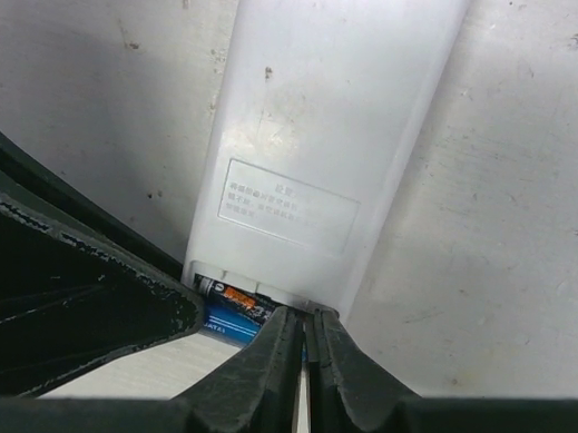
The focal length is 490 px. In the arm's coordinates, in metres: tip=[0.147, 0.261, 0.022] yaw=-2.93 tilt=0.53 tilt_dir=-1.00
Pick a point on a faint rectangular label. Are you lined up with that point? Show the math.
Faint rectangular label: at (289, 205)
Where the gripper would land: (302, 316)
Error right in the image ≈ -0.004 m
Error up in the image ≈ 0.036 m
Image right, in the arm's axes = (cos(yaw), sin(yaw)) = (cos(-2.93), sin(-2.93)) = (-0.978, -0.210)
Image up, in the arm's axes = (-sin(yaw), cos(yaw)) = (0.210, -0.978)
Move = error right × image right + error up × image up = -0.004 × (-0.978, -0.210) + 0.036 × (0.210, -0.978) = (0.011, -0.034) m
Goal = tip + move = (0.147, 0.261) + (0.011, -0.034) = (0.158, 0.227) m
Distance to move = √(0.011² + (-0.034)²) = 0.036 m
Lined up (within 0.02 m)? 0.036 ≥ 0.02, so no
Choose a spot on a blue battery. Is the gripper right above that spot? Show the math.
Blue battery: at (231, 317)
Where the gripper would land: (302, 316)
Error right in the image ≈ -0.024 m
Error up in the image ≈ -0.004 m
Image right, in the arm's axes = (cos(yaw), sin(yaw)) = (cos(-2.93), sin(-2.93)) = (-0.978, -0.210)
Image up, in the arm's axes = (-sin(yaw), cos(yaw)) = (0.210, -0.978)
Move = error right × image right + error up × image up = -0.024 × (-0.978, -0.210) + (-0.004) × (0.210, -0.978) = (0.023, 0.009) m
Goal = tip + move = (0.147, 0.261) + (0.023, 0.009) = (0.170, 0.270) m
Distance to move = √(0.023² + 0.009²) = 0.025 m
Lined up (within 0.02 m)? 0.025 ≥ 0.02, so no
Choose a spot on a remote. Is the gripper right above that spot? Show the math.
Remote: at (333, 114)
Where the gripper would land: (302, 316)
Error right in the image ≈ 0.009 m
Error up in the image ≈ 0.060 m
Image right, in the arm's axes = (cos(yaw), sin(yaw)) = (cos(-2.93), sin(-2.93)) = (-0.978, -0.210)
Image up, in the arm's axes = (-sin(yaw), cos(yaw)) = (0.210, -0.978)
Move = error right × image right + error up × image up = 0.009 × (-0.978, -0.210) + 0.060 × (0.210, -0.978) = (0.004, -0.061) m
Goal = tip + move = (0.147, 0.261) + (0.004, -0.061) = (0.151, 0.200) m
Distance to move = √(0.004² + (-0.061)²) = 0.061 m
Lined up (within 0.02 m)? 0.061 ≥ 0.02, so no
